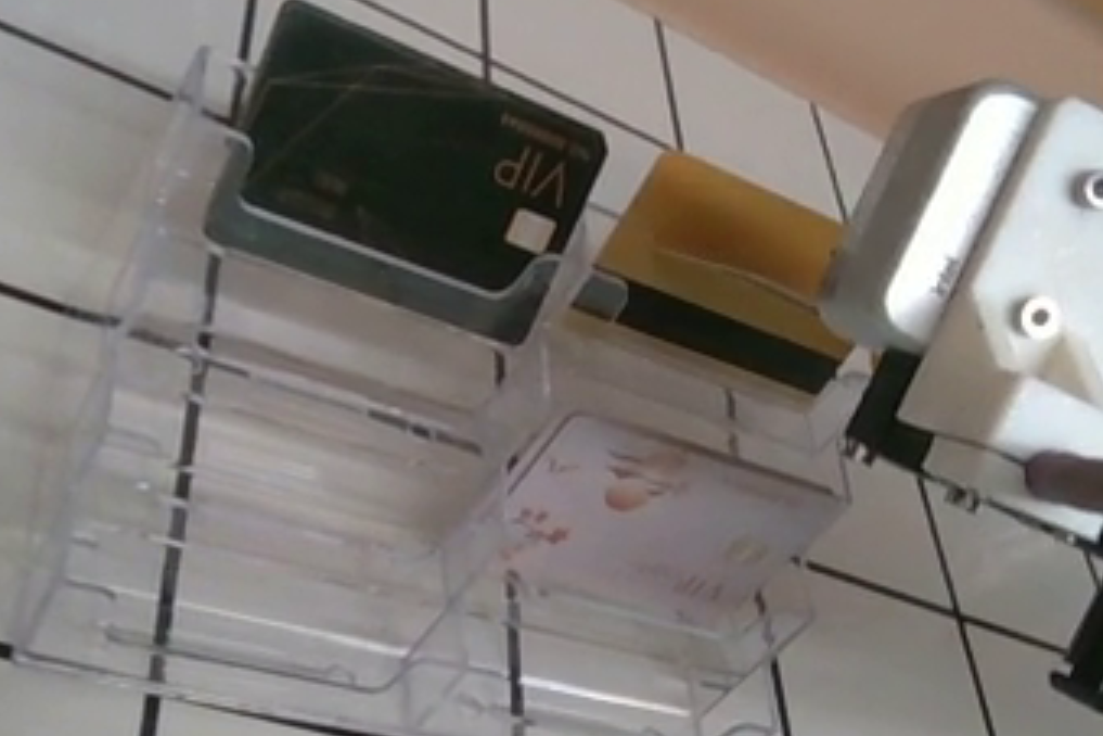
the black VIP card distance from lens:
29.1 cm
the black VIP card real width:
5.4 cm
